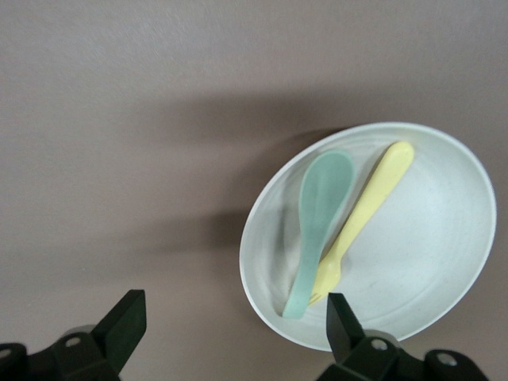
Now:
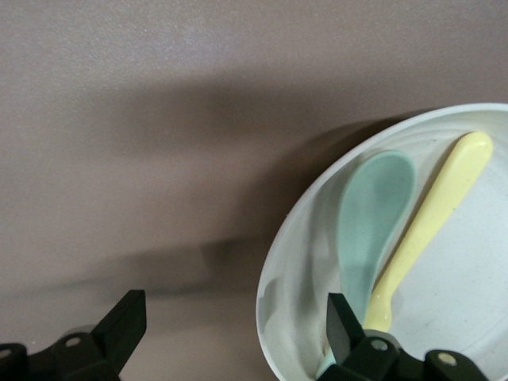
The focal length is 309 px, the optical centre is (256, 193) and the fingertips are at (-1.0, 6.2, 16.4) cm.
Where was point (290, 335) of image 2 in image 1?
[265, 280]
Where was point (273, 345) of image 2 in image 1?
[251, 285]
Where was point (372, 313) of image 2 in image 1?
[325, 270]
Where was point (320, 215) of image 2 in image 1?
[289, 193]
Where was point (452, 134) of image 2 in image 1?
[385, 142]
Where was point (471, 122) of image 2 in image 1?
[398, 134]
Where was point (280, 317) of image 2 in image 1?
[258, 266]
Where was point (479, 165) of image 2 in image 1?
[404, 165]
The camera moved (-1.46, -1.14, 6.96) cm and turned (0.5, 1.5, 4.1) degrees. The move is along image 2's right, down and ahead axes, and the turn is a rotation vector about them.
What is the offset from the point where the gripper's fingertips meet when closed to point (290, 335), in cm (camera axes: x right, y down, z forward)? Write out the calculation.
Same point in image 1: (265, 280)
Lens distortion: small
Corrected for the turn = (265, 280) rotated by (-0.5, -1.5, -4.1) degrees = (263, 282)
Disparity in y = 282 − 335 = -53 px
Pixels from centre = 282 − 193 = 89 px
Depth = (focal length × move down − pixels from centre × move ahead) ÷ disparity = (309 × (-1.14) − 89 × 6.96) ÷ (-53) = (-352.26 − 619.44) ÷ (-53) = -971.7 ÷ (-53) = 18.3 cm
Right of the camera = (x − centre x) × depth ÷ focal length = (290 − 256) × 18.3 ÷ 309 = 2.0 cm
Down from the camera = (y − centre y) × depth ÷ focal length = (335 − 193) × 18.3 ÷ 309 = 8.4 cm
From the fingertips = (right, down, depth) − fingertips = (2.0, 8.4, 18.3) − (-1.0, 6.2, 16.4) = (3.0, 2.2, 1.9) cm
If I closed now, would that point be between the fingertips? no
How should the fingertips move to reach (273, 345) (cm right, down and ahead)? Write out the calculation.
Same point in image 1: (251, 285)
Lens distortion: small
Corrected for the turn = (251, 285) rotated by (-0.5, -1.5, -4.1) degrees = (250, 288)
Disparity in y = 288 − 345 = -57 px
Pixels from centre = 288 − 193 = 95 px
Depth = (focal length × move down − pixels from centre × move ahead) ÷ disparity = (309 × (-1.14) − 95 × 6.96) ÷ (-57) = (-352.26 − 661.2) ÷ (-57) = -1013.46 ÷ (-57) = 17.8 cm
Right of the camera = (x − centre x) × depth ÷ focal length = (273 − 256) × 17.8 ÷ 309 = 1.0 cm
Down from the camera = (y − centre y) × depth ÷ focal length = (345 − 193) × 17.8 ÷ 309 = 8.8 cm
From the fingertips = (right, down, depth) − fingertips = (1.0, 8.8, 17.8) − (-1.0, 6.2, 16.4) = (2.0, 2.6, 1.4) cm
If I closed now, would that point be between the fingertips? no
